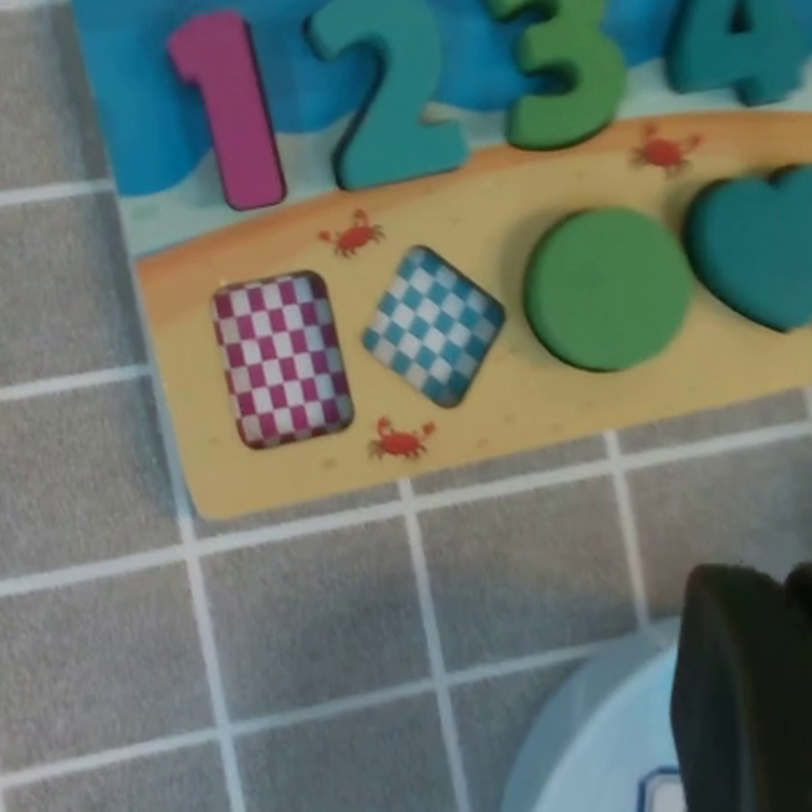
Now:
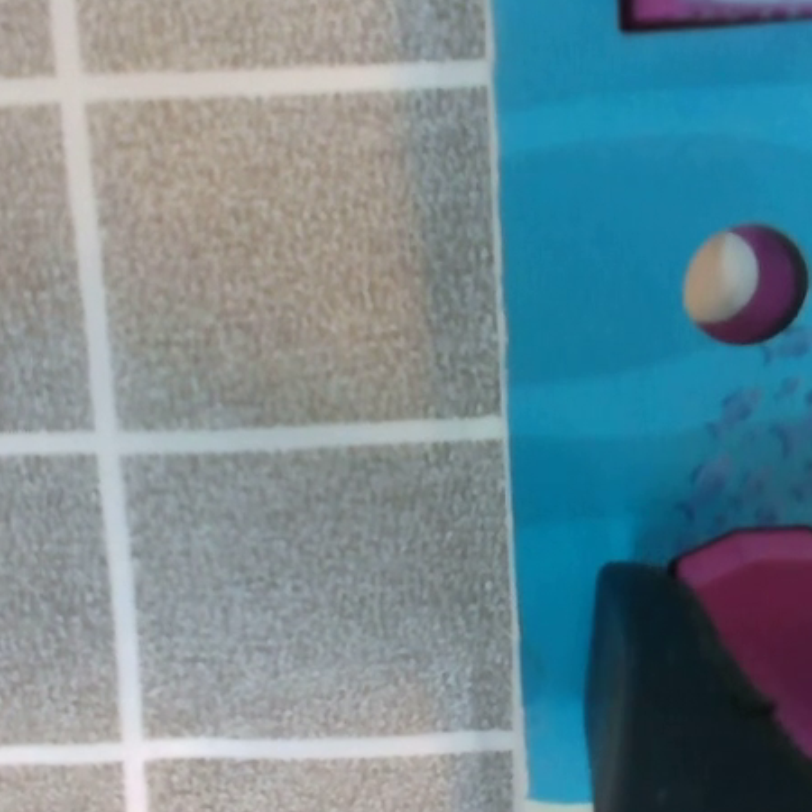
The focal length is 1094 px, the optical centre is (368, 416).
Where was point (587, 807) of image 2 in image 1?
[158, 209]
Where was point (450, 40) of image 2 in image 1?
out of view
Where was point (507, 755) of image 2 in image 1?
[111, 193]
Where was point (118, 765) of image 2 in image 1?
out of view
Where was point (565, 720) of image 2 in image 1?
[132, 147]
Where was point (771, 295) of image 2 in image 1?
out of view
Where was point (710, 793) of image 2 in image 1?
on the gripper
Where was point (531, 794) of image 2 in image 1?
[121, 196]
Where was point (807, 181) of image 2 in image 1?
out of view
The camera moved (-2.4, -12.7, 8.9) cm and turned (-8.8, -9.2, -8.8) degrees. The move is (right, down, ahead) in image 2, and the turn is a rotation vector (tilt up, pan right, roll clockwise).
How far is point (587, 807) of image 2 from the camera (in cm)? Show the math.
Match in image 1: (158, 209)
Lens distortion: small
With the camera's turn undone = (158, 209) rotated by (8.8, 9.2, 8.8) degrees = (379, 16)
Parallax in y = 16 - 807 = -791 px
Pixels from centre = 16 - 416 = -400 px
Depth = (focal length * move down - pixels from centre * move ahead) / parallax = (1094 * (-12.7) - (-400) * 8.9) / (-791) = (-13893.8 - (-3560)) / (-791) = -10333.8 / (-791) = 13.1 cm
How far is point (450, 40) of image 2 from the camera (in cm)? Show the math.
Match in image 1: out of view, so can't triangulate
Depth ≈ 11.6 cm
